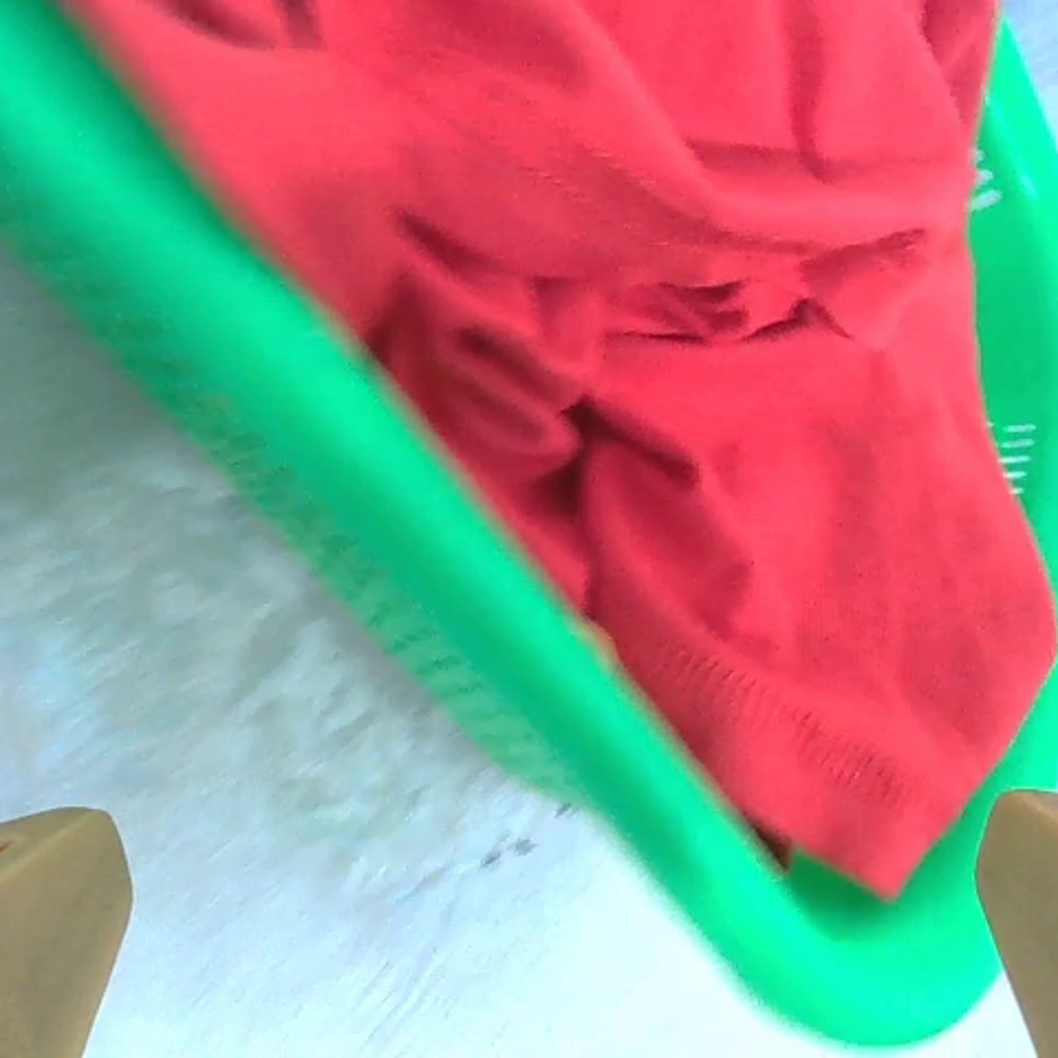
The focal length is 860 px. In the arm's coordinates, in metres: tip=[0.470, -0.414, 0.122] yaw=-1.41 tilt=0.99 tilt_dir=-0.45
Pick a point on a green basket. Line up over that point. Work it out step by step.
Green basket: pixel (468, 644)
Going straight down, the gripper lands at: (207, 814)
Error right in the image ≈ -0.006 m (measured parallel to the ground, though from here the point appears right of the landing spot)
Error up in the image ≈ 0.021 m
Image right, in the arm's axes = (cos(yaw), sin(yaw)) = (cos(-1.41), sin(-1.41)) = (0.160, -0.987)
Image up, in the arm's axes = (-sin(yaw), cos(yaw)) = (0.987, 0.160)
Move = error right × image right + error up × image up = -0.006 × (0.160, -0.987) + 0.021 × (0.987, 0.160) = (0.020, 0.009) m
New position = tip + move = (0.470, -0.414) + (0.020, 0.009) = (0.490, -0.405) m
Length of the move = √(0.020² + 0.009²) = 0.022 m
Lined up to begin with (within 0.02 m)? 0.022 ≥ 0.02, so no
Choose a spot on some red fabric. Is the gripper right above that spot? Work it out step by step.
Red fabric: pixel (644, 241)
Going straight down, the gripper lands at: (207, 814)
Error right in the image ≈ 0.016 m
Error up in the image ≈ 0.081 m
Image right, in the arm's axes = (cos(yaw), sin(yaw)) = (cos(-1.41), sin(-1.41)) = (0.160, -0.987)
Image up, in the arm's axes = (-sin(yaw), cos(yaw)) = (0.987, 0.160)
Move = error right × image right + error up × image up = 0.016 × (0.160, -0.987) + 0.081 × (0.987, 0.160) = (0.083, -0.003) m
New position = tip + move = (0.470, -0.414) + (0.083, -0.003) = (0.553, -0.417) m
Length of the move = √(0.083² + (-0.003)²) = 0.083 m
Lined up (within 0.02 m)? 0.083 ≥ 0.02, so no
